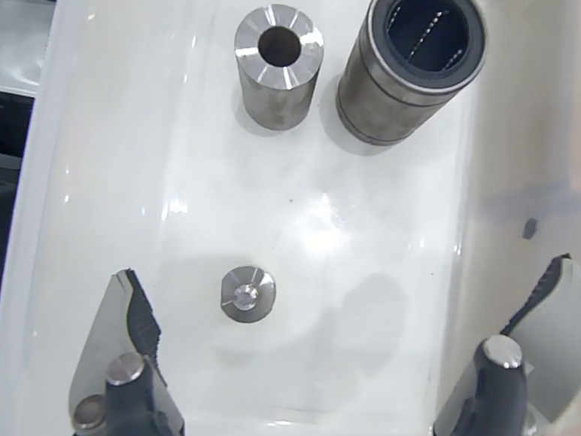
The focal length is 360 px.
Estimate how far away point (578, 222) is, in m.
0.14
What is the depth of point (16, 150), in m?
0.52
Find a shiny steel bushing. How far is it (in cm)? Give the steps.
Position in the image: (277, 42)
Edge pixels: (238, 67), (320, 67)
Size in pixels = 320 − 238 = 82 px
Real size ≈ 3.5 cm
Distance from the camera = focal length × real size / size in pixels = 360 × 3.5 / 82 = 15.4 cm
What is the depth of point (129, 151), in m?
0.17
